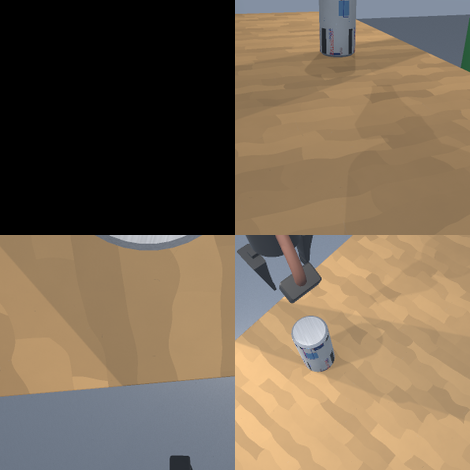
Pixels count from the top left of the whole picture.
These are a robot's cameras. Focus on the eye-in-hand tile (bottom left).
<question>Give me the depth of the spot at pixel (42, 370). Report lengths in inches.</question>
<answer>14.4 in.</answer>
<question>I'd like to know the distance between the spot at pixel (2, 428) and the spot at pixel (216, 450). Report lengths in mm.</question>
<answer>About 519 mm apart.</answer>
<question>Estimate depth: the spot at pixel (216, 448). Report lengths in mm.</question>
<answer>Somewhere near 1330 mm.</answer>
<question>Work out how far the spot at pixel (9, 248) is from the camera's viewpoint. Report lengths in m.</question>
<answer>0.322 m.</answer>
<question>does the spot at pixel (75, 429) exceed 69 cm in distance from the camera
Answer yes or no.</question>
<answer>yes</answer>
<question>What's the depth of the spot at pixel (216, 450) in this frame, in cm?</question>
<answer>133.3 cm.</answer>
